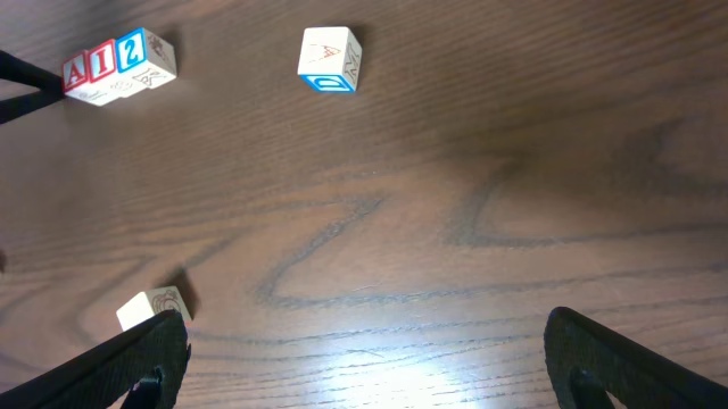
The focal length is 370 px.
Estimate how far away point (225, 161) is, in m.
0.275
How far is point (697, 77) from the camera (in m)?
0.186
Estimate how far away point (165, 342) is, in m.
0.086
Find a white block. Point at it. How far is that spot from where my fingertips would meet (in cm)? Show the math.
Where the fingertips would meet: pixel (359, 338), depth ≈ 9.5 cm
White block: pixel (330, 61), depth ≈ 22.3 cm
Forward = object depth − fingertip depth = 22.3 − 9.5 = 12.8 cm
Right of the fingertips ≈ -1.8 cm
Down from the fingertips ≈ -12.0 cm
Distance = √(forward² + right² + down²) = √(12.8² + (-1.8)² + (-12.0)²) = 17.6 cm
